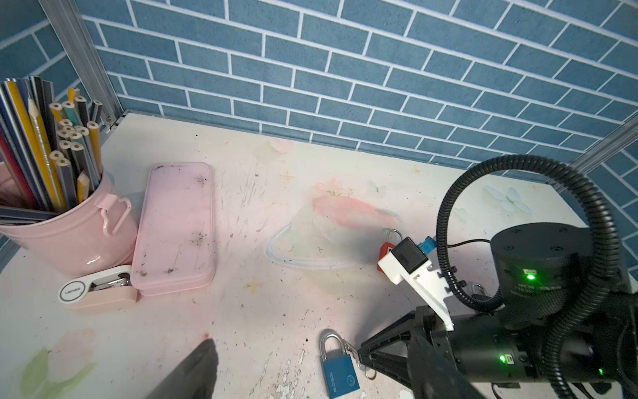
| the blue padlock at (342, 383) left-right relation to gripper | right |
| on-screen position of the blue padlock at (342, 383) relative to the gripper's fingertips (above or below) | below |
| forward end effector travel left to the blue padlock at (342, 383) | 91 mm |
